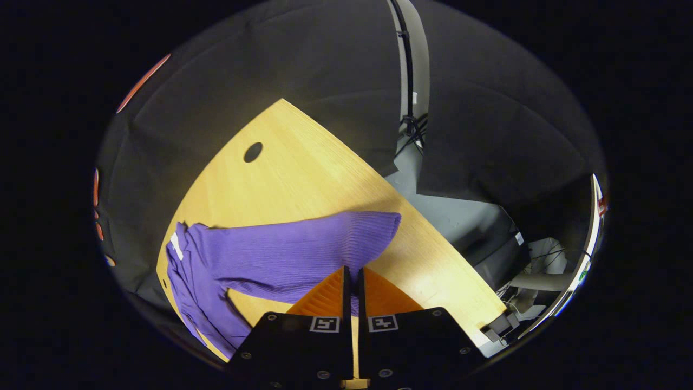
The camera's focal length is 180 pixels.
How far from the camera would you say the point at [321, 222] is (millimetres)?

226 millimetres

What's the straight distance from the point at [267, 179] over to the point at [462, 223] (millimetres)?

1030 millimetres

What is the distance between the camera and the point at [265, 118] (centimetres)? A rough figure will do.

36 centimetres

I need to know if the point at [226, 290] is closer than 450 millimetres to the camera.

yes

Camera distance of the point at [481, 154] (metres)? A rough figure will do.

0.53 metres

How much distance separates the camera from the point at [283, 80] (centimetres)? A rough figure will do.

31 centimetres

